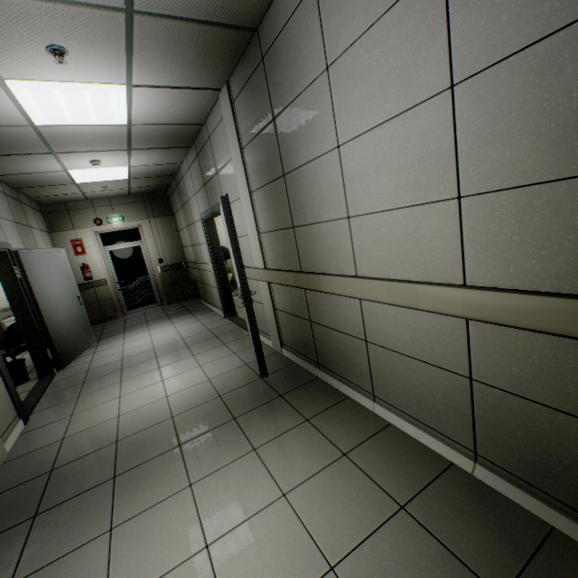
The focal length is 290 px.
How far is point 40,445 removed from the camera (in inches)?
113

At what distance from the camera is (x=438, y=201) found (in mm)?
1497

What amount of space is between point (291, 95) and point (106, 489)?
132 inches

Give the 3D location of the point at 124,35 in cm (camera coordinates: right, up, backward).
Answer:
(-127, 196, -223)

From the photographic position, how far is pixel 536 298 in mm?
1196

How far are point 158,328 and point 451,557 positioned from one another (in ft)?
20.5

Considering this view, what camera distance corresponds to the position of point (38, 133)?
11.6ft

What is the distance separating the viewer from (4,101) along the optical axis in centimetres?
277

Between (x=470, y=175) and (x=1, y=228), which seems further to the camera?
(x=1, y=228)

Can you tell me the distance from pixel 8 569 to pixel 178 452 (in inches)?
41.6

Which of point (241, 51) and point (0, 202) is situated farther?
point (0, 202)

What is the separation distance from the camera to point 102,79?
273cm

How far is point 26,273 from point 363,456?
5439 millimetres

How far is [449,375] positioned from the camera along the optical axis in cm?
172

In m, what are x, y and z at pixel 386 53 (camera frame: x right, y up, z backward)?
(0.51, 1.25, -1.53)

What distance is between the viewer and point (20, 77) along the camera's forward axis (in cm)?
247

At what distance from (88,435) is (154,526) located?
161cm

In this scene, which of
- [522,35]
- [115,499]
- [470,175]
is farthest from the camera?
[115,499]

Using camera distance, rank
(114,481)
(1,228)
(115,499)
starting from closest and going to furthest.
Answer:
(115,499)
(114,481)
(1,228)

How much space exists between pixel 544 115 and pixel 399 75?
2.41 ft

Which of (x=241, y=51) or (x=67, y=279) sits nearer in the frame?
(x=241, y=51)

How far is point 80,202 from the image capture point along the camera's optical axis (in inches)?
300

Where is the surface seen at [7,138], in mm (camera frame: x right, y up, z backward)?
(-3413, 1824, -3506)
